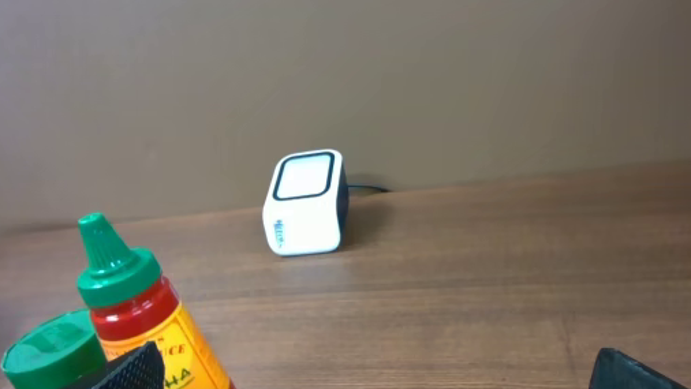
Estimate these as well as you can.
| nearest pick (the point at column 153, row 77, the point at column 429, row 325) | The point at column 429, row 325 |
| camera depth of the point at column 570, row 97 | 0.533 m |
| straight-line distance the point at column 538, row 325 to the point at column 212, row 37 | 0.515 m |
